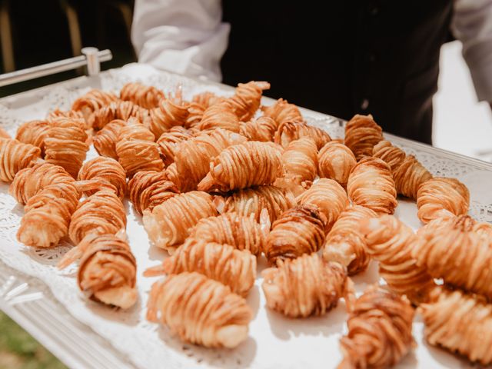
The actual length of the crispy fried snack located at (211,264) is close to seventy millimetres.
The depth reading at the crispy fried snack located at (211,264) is four hundred seventy-two millimetres.
